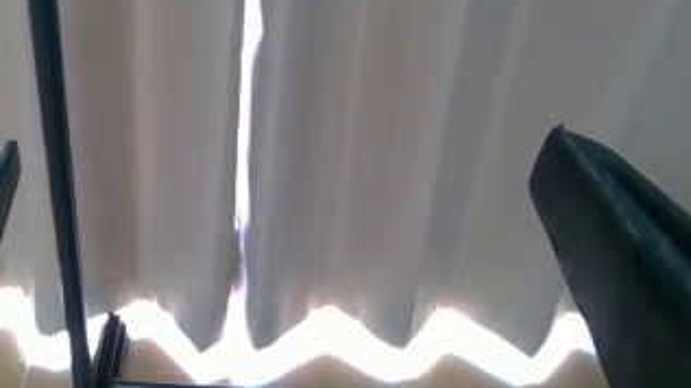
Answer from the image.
distance from camera to the spot at <245, 155>	88.1 cm.
distance from camera to the spot at <622, 120>	86.0 cm.
distance from camera to the spot at <55, 134>	64.0 cm.
